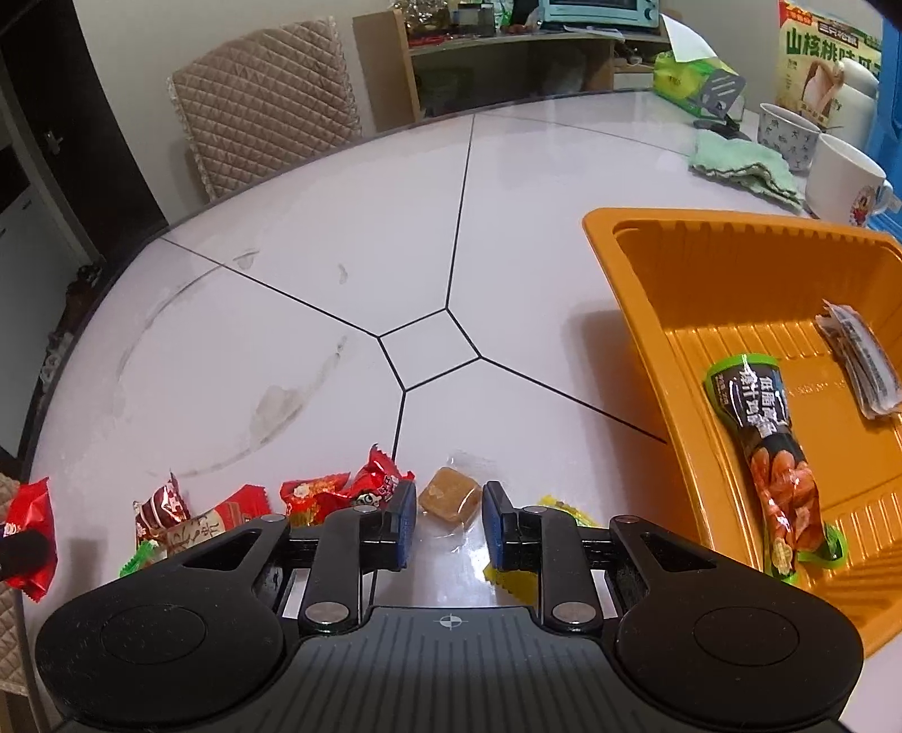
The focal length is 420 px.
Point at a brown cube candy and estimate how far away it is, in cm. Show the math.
Pixel: (449, 499)
Edges: (439, 519), (464, 474)
Span in pixels = sqrt((464 - 439)^2 + (519 - 474)^2) = 51 px
Actual span ≈ 2.1 cm
Depth = focal length * actual span / span in pixels = 420 * 2.1 / 51 = 17.3 cm
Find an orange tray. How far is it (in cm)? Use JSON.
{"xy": [637, 294], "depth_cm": 14.9}
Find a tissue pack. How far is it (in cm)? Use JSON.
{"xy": [682, 79], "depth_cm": 43.1}
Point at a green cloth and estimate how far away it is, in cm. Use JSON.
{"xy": [744, 167], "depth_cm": 29.2}
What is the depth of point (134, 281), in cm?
35.6
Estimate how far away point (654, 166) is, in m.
0.35
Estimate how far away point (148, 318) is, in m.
0.31
